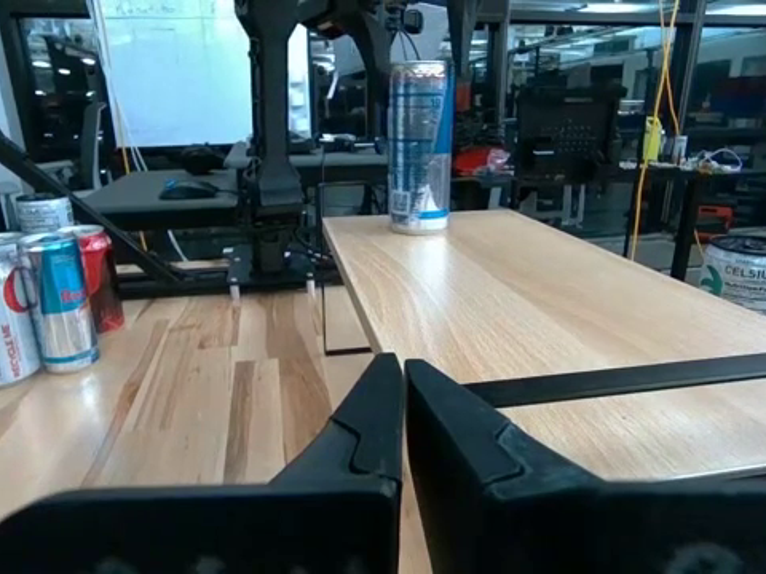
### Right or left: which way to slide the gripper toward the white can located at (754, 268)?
I'd say right.

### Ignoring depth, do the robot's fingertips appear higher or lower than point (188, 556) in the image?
The robot's fingertips are higher in the image.

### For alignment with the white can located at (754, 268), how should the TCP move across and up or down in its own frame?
You'd move 24.7 cm right and 5.2 cm down.

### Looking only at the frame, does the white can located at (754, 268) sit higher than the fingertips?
Yes.

